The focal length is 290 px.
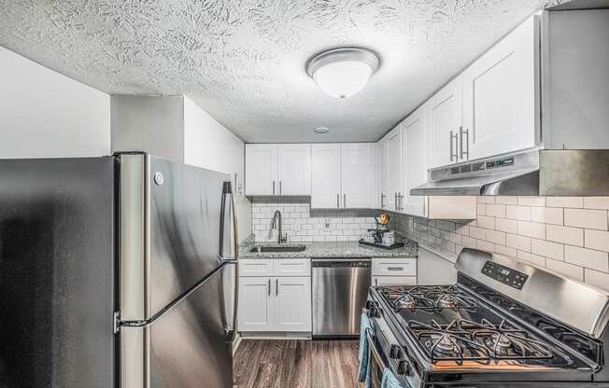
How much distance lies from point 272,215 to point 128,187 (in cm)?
295

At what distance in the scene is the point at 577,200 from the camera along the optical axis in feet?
3.84

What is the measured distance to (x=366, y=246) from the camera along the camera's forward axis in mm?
3334

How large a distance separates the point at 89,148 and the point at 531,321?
245cm

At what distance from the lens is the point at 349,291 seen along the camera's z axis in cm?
298

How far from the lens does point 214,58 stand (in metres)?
1.36

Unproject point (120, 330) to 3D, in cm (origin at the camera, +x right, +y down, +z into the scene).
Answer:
(-56, 42, 87)

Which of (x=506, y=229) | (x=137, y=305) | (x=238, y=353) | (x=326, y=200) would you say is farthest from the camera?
(x=326, y=200)

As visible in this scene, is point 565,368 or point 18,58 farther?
point 18,58

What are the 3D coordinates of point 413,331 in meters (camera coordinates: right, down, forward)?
(0.48, 0.61, 1.27)

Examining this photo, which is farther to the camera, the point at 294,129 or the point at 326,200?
the point at 326,200

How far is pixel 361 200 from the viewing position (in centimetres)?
357

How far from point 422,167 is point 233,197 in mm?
1377

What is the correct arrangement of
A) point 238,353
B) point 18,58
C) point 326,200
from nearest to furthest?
point 18,58
point 238,353
point 326,200

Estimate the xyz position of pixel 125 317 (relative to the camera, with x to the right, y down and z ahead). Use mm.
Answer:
(-545, 377, 874)

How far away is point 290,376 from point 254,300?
0.84m

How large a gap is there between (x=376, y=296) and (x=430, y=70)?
4.38 feet

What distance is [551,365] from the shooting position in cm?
100

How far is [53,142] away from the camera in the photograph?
145 cm

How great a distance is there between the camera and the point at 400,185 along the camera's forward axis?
267 centimetres

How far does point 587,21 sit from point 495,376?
4.11 ft

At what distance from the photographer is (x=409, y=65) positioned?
146cm

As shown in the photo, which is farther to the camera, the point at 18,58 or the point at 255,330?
the point at 255,330
